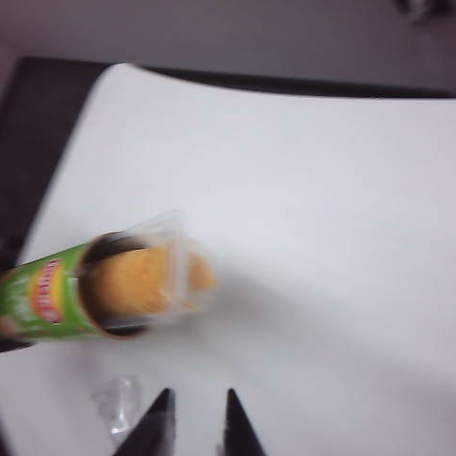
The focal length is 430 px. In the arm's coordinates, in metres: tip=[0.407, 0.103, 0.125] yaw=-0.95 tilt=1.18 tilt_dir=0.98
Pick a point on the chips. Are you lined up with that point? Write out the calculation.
Chips: pixel (139, 279)
Going straight down, the gripper lands at: (446, 438)
Offset right in the picture ≈ -0.121 m
Offset up in the picture ≈ 0.077 m
Picture right, in the arm's axes = (cos(yaw), sin(yaw)) = (cos(-0.95), sin(-0.95)) = (0.582, -0.813)
Picture up, in the arm's axes = (-sin(yaw), cos(yaw)) = (0.813, 0.582)
Move = offset right × picture right + offset up × picture up = -0.121 × (0.582, -0.813) + 0.077 × (0.813, 0.582) = (-0.008, 0.143) m
Target = tip + move = (0.407, 0.103) + (-0.008, 0.143) = (0.399, 0.246) m
Distance to move = √((-0.008)² + 0.143²) = 0.143 m
Lined up (within 0.02 m)? 0.143 ≥ 0.02, so no
